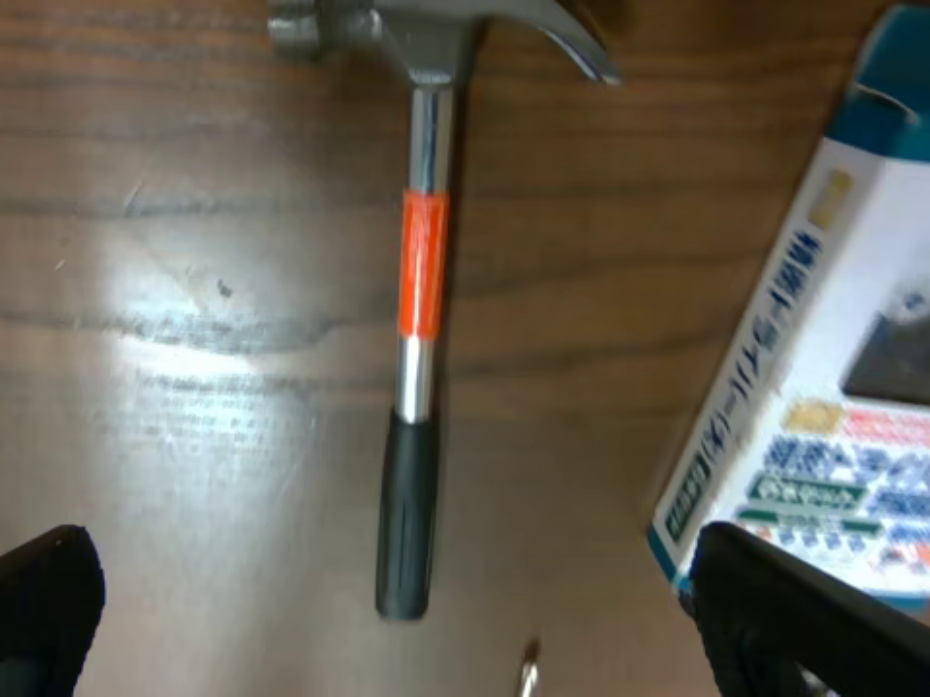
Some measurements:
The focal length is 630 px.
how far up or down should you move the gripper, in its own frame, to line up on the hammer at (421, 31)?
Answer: Up: 7.6 centimetres
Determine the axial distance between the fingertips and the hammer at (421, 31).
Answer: Roughly 5.5 centimetres
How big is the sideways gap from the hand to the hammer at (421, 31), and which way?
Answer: Right: 0.7 centimetres
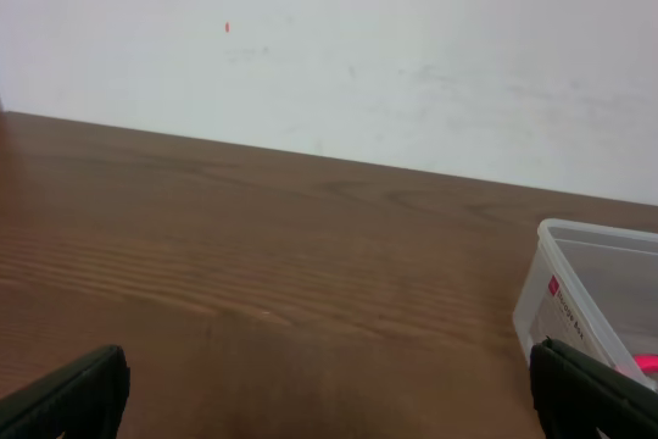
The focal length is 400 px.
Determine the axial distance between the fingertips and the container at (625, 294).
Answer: Roughly 21.6 centimetres
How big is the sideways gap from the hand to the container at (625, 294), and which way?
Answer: Right: 25.3 centimetres
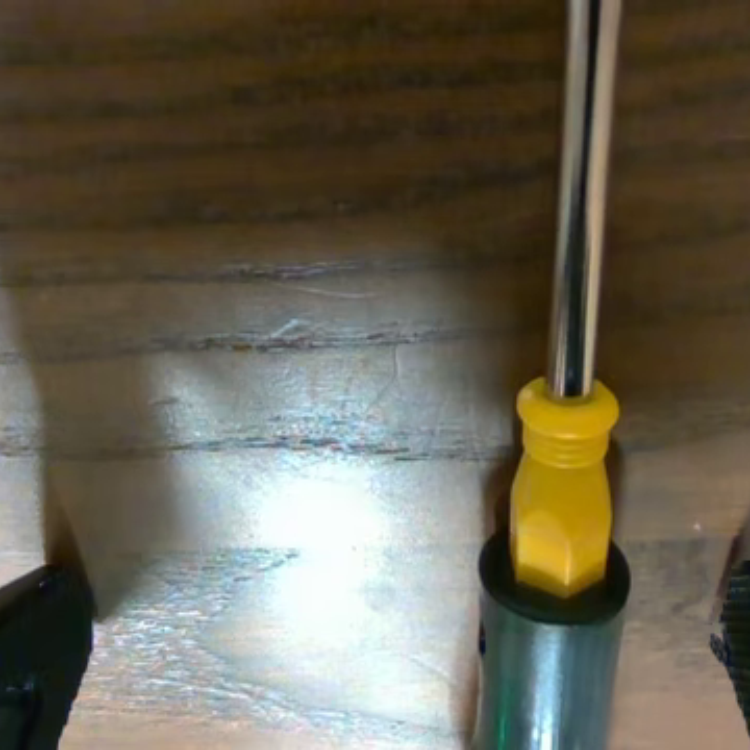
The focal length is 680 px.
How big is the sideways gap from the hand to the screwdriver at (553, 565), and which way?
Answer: Right: 1.9 centimetres
